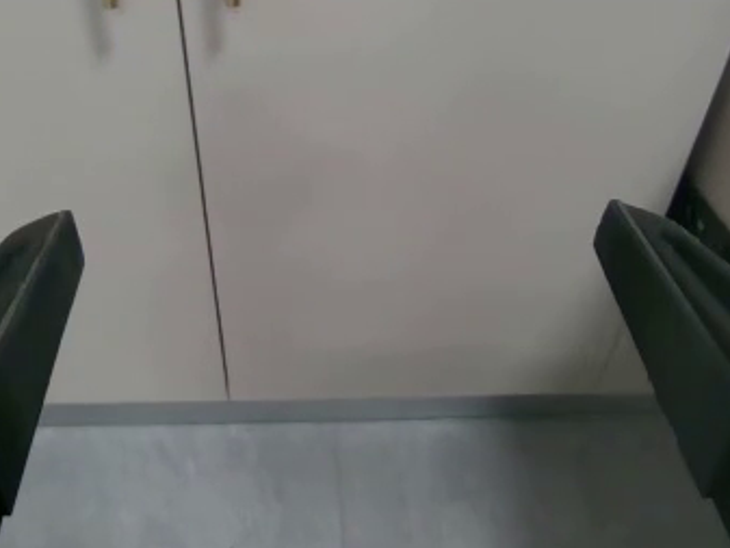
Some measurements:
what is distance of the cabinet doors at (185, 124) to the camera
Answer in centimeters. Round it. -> 53 centimeters
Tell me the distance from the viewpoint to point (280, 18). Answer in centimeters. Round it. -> 48 centimeters
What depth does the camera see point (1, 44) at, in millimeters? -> 468 millimeters
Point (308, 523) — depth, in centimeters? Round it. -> 77 centimeters
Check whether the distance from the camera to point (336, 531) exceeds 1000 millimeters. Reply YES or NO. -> NO
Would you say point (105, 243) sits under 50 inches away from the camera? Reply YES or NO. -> YES
